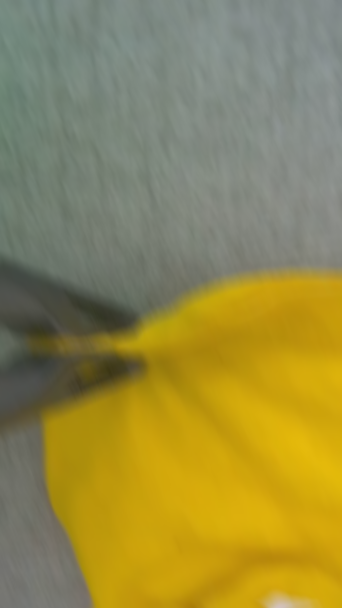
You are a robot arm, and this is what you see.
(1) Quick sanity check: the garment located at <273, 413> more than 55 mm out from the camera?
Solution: yes
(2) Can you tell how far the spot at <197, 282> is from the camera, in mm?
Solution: roughly 93 mm
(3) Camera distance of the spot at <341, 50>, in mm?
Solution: roughly 84 mm
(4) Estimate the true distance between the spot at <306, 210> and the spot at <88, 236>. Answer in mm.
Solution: roughly 46 mm
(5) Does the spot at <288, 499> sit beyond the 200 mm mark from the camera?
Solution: no
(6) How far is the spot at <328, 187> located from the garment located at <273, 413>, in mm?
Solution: roughly 50 mm
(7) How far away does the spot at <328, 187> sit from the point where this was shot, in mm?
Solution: roughly 89 mm
